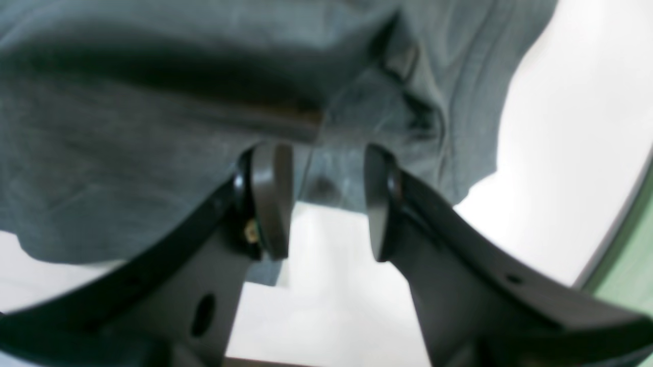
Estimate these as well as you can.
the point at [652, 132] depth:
0.167m
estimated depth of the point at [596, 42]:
0.143m
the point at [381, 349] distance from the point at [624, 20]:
0.242m
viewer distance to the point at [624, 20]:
0.141m
